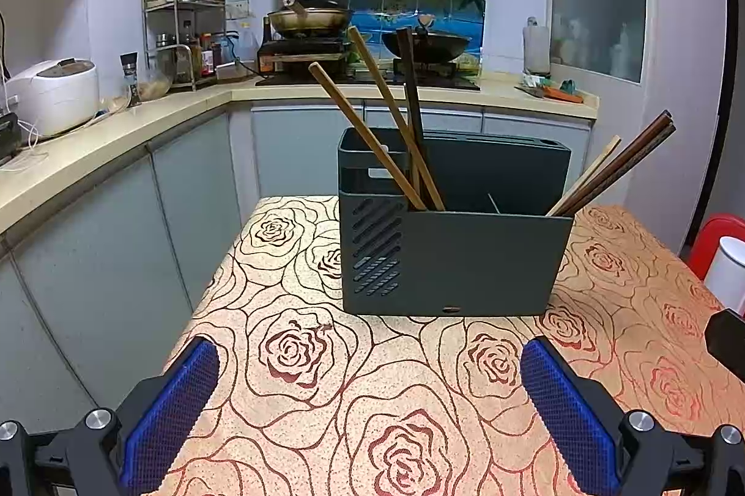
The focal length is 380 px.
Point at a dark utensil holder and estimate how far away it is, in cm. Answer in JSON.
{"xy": [484, 258], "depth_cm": 32.0}
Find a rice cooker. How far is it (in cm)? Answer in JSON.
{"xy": [56, 95], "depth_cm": 66.3}
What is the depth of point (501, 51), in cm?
144.3
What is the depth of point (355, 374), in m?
0.295
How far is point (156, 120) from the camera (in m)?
0.733
